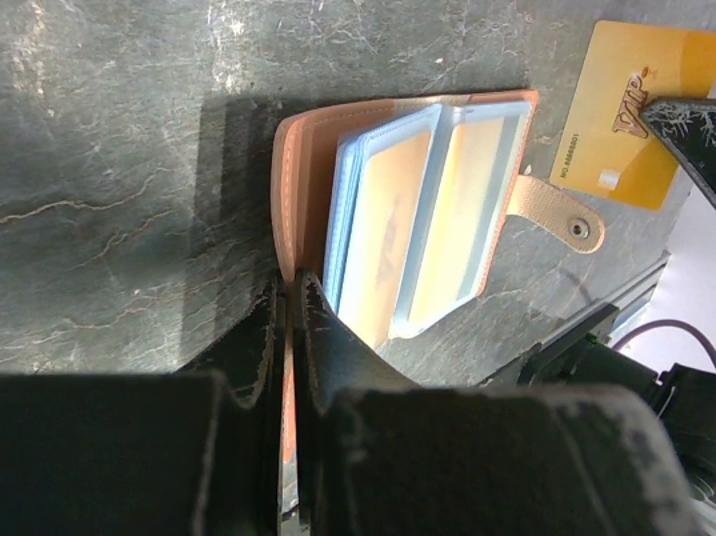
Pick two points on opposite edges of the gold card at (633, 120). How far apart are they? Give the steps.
Physical span ~ 8.4 cm
Endpoints: (611, 198), (662, 27)
Span in pixels = sqrt((662 - 611)**2 + (198 - 27)**2) = 178 px
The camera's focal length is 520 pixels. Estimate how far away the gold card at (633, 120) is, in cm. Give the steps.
Depth = focal length * physical span / span in pixels = 520 * 8.4 / 178 = 24.5 cm
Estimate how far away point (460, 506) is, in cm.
2.9
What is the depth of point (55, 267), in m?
0.114
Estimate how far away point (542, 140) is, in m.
0.260
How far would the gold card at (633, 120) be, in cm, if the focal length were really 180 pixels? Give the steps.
Depth = focal length * physical span / span in pixels = 180 * 8.4 / 178 = 8.5 cm
